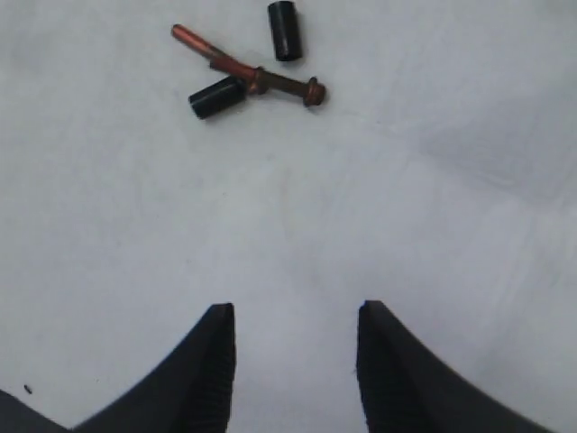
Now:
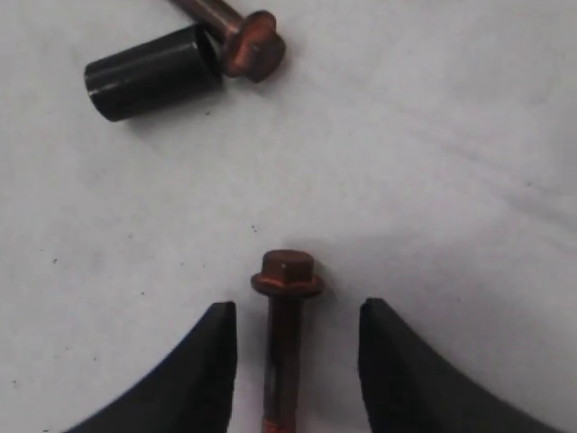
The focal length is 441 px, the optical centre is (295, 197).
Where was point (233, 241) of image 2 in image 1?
[258, 165]
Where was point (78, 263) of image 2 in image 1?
[190, 186]
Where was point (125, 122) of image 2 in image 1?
[206, 120]
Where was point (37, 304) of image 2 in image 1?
[173, 208]
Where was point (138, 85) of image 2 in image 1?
[212, 102]
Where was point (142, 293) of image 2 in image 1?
[221, 195]
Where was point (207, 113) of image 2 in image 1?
[239, 110]
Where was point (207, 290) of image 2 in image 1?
[250, 188]
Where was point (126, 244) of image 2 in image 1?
[210, 174]
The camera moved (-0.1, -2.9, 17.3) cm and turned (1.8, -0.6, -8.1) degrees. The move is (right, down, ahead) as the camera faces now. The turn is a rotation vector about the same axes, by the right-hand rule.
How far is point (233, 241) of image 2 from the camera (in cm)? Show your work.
In image 1: (258, 165)
Lens distortion: small
Corrected for the turn = (258, 165) rotated by (-1.8, 0.6, 8.1) degrees = (267, 174)
Shift in y = 174 - 241 = -67 px
Pixels from centre = 174 - 197 = -23 px
Depth = (focal length * move down - pixels from centre * move ahead) / shift = (441 * (-2.9) - (-23) * 17.3) / (-67) = (-1278.9 - (-397.9)) / (-67) = -881 / (-67) = 13.1 cm
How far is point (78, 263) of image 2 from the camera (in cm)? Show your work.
In image 1: (190, 186)
Lens distortion: small
Corrected for the turn = (190, 186) rotated by (-1.8, 0.6, 8.1) degrees = (197, 186)
Shift in x = 197 - 78 = 119 px
Pixels from centre = 197 - 295 = -98 px
Depth = (focal length * move right - pixels from centre * move ahead) / shift = (441 * (-0.1) - (-98) * 17.3) / 119 = (-44.1 - (-1695.4)) / 119 = 1651.3 / 119 = 13.9 cm
